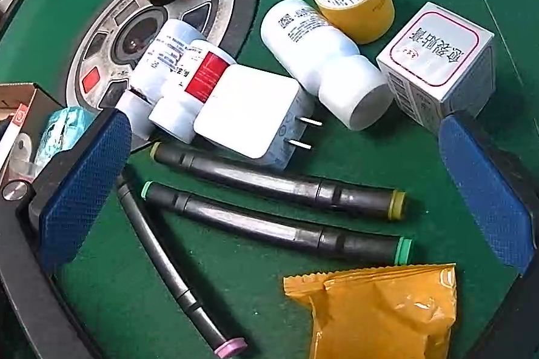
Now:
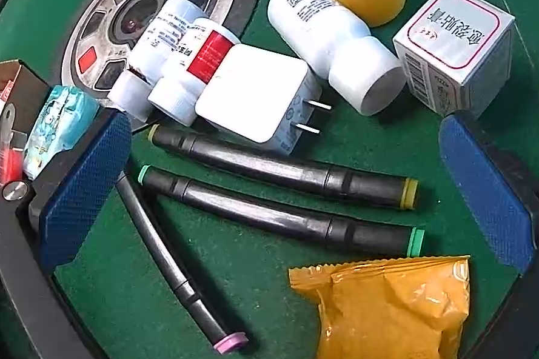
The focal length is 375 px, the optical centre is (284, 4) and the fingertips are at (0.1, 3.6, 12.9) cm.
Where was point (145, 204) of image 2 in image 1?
[148, 217]
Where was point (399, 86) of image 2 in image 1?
[387, 102]
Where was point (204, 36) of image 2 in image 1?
[200, 57]
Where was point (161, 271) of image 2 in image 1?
[164, 281]
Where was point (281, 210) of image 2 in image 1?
[275, 222]
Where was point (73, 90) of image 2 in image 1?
[75, 108]
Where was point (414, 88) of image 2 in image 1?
[401, 103]
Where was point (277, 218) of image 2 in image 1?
[273, 229]
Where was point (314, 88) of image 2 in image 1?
[307, 105]
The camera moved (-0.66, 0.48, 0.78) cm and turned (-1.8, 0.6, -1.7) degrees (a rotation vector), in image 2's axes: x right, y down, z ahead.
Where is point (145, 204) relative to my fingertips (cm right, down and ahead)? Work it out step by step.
In image 1: (148, 217)
Lens distortion: too large to triangulate
Estimated depth ≈ 16.7 cm
Right of the camera ≈ -7.3 cm
Down from the camera ≈ 10.5 cm
From the fingertips = (right, down, depth) - fingertips = (-7.3, 10.5, 16.7) - (0.1, 3.6, 12.9) = (-7.4, 6.9, 3.8) cm
If I closed now, would that point be between the fingertips? no
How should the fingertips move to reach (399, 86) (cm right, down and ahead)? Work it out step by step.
In image 1: (387, 102)
Lens distortion: small
With the camera's turn undone = (387, 102) rotated by (1.8, -0.6, 1.7) degrees = (379, 92)
Disparity in x = 379 - 399 = -20 px
Pixels from centre = 379 - 284 = 95 px
Depth = (focal length * move right - pixels from centre * move ahead) / disparity = (375 * (-0.66) - 95 * 0.78) / (-20) = (-247.5 - 74.1) / (-20) = -321.6 / (-20) = 16.1 cm
Right of the camera ≈ 5.2 cm
Down from the camera ≈ 3.7 cm
From the fingertips = (right, down, depth) - fingertips = (5.2, 3.7, 16.1) - (0.1, 3.6, 12.9) = (5.1, 0.1, 3.2) cm
If I closed now, would that point be between the fingertips? no
